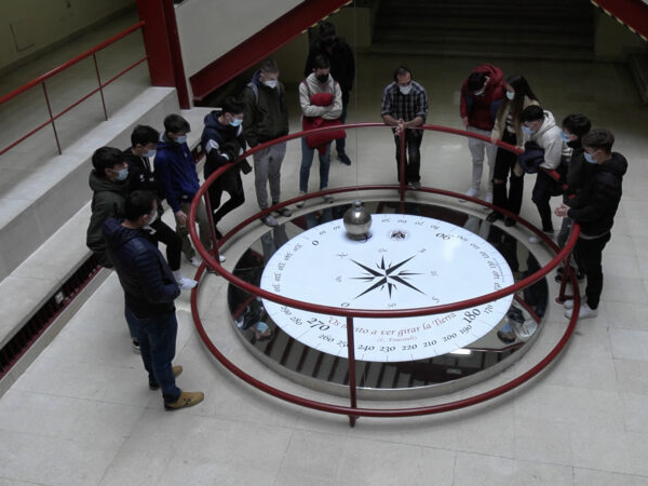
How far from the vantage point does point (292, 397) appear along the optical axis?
5.02 metres

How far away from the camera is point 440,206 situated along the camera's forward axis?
7564mm

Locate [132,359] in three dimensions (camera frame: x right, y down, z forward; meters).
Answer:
(-1.64, 0.99, 5.67)

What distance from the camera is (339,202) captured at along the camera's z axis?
784 centimetres

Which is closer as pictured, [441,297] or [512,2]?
[441,297]

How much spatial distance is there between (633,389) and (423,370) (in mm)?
1666

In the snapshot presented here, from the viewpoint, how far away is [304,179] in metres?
7.84

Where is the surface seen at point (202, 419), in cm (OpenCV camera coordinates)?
(-93, 136, 505)

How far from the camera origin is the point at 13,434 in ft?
16.4

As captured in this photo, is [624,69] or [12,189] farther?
[624,69]

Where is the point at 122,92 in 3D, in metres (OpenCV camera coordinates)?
(-2.86, -2.14, 9.42)

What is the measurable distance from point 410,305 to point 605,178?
1942 millimetres

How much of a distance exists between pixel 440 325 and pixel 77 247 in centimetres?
367

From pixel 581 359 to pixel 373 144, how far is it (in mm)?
4731

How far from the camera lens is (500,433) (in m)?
4.77

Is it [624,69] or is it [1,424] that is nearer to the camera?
[1,424]

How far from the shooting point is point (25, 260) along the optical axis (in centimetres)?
651

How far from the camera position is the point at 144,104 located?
8869 millimetres

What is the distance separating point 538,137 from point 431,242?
150 cm

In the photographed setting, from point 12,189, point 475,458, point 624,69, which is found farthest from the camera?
point 624,69

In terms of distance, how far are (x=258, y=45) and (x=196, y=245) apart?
472 cm

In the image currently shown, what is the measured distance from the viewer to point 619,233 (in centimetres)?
696

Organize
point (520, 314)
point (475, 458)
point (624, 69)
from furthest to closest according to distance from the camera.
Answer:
point (624, 69), point (520, 314), point (475, 458)
